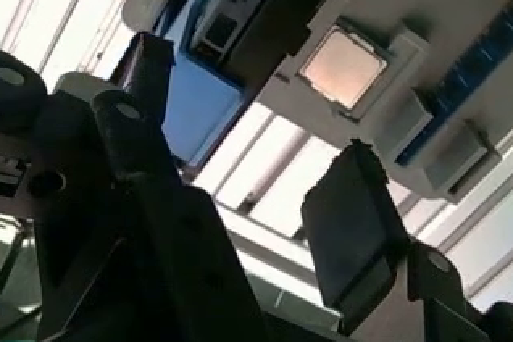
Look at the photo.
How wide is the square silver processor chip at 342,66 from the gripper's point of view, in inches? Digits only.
1.3
